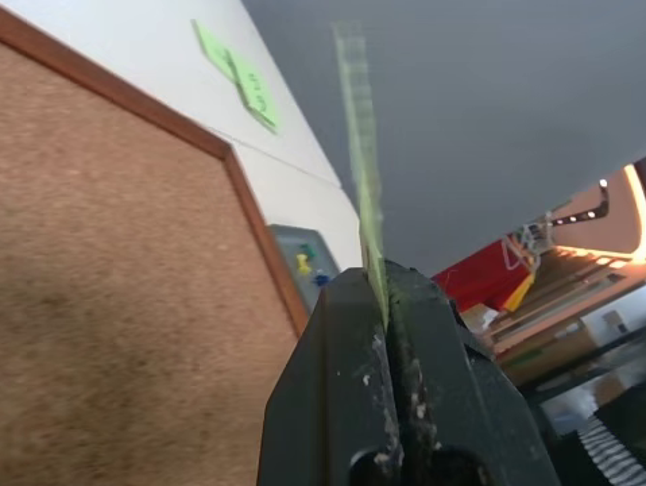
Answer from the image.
measured distance the small green-headed pushpin at (x=306, y=250) to the spot at pixel (x=174, y=320) - 7.4 in
measured distance the spot at pixel (x=266, y=132) to the spot at pixel (x=77, y=440) - 14.8 in
measured distance the spot at pixel (x=208, y=107) to the spot at pixel (x=376, y=307) - 12.7 in
measured distance the spot at pixel (x=19, y=355) to the spot at pixel (x=65, y=270) - 1.3 in
distance from camera to the small green-headed pushpin at (x=306, y=250) - 14.4 in
depth reading for the spot at pixel (x=208, y=107) - 14.5 in
less depth (the spot at pixel (x=376, y=307) vs the spot at pixel (x=266, y=132)) - the spot at pixel (x=376, y=307)
further back: the spot at pixel (x=65, y=270) or the spot at pixel (x=19, y=355) - the spot at pixel (x=65, y=270)
